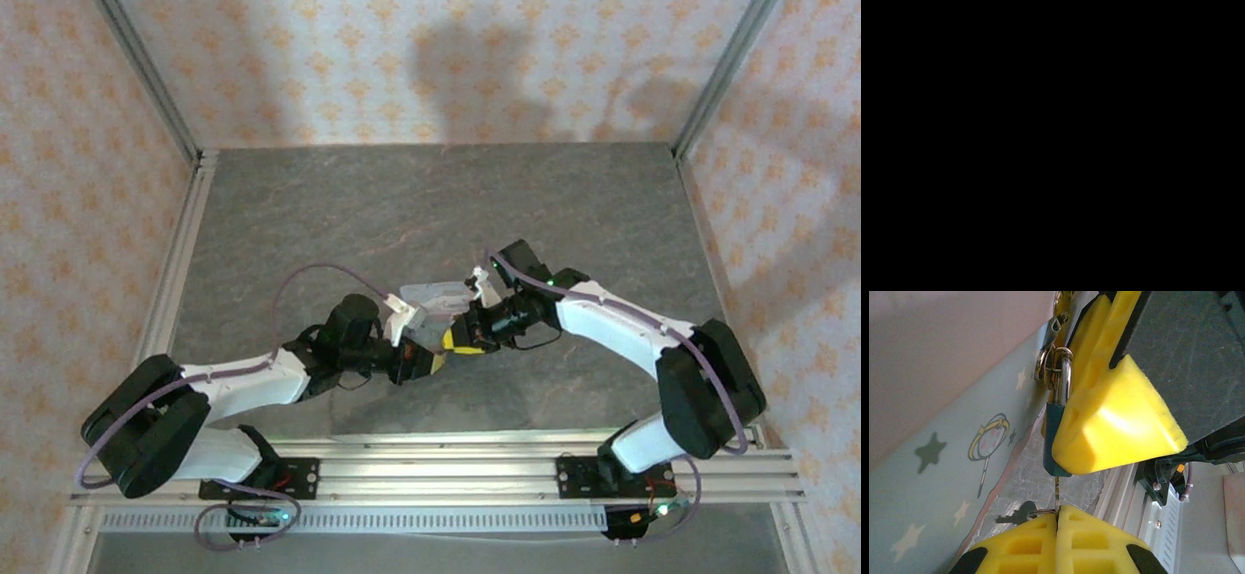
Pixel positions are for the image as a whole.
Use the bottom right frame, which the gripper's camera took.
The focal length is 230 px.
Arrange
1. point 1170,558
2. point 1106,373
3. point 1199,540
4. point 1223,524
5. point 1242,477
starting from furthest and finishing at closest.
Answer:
point 1242,477, point 1223,524, point 1199,540, point 1170,558, point 1106,373

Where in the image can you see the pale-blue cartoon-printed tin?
(940, 462)

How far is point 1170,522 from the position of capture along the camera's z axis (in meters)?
0.350

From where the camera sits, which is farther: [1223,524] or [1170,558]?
[1223,524]

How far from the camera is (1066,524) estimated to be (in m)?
0.072

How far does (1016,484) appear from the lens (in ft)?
0.632

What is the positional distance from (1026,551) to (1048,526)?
0.010 metres

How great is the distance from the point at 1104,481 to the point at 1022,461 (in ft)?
0.383

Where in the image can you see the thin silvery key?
[1057,494]

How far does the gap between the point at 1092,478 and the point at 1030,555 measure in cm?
20.7

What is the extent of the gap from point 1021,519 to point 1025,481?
1.23 inches

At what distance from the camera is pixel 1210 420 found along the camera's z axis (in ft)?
0.210

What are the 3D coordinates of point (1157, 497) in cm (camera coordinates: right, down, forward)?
(15.0, 9.4, 33.3)

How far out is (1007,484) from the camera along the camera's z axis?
0.187 metres

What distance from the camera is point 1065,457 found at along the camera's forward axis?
0.072m

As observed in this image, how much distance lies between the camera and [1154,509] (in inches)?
13.03

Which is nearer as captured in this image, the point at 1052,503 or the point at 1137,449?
the point at 1137,449

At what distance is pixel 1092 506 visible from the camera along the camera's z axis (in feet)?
0.809

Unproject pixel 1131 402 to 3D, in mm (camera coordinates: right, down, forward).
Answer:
(20, -8, 61)
